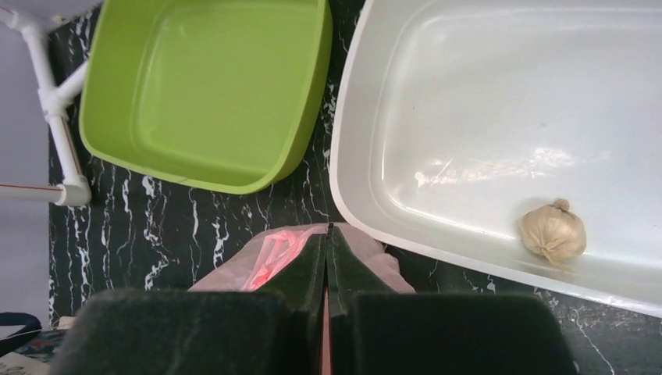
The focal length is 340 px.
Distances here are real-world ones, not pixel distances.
line length the point at (342, 182) to the point at (298, 269): 23 centimetres
the point at (151, 151) observed depth: 51 centimetres
line length the point at (482, 126) to the point at (535, 61): 8 centimetres
the point at (298, 269) depth (from camera): 9 centimetres
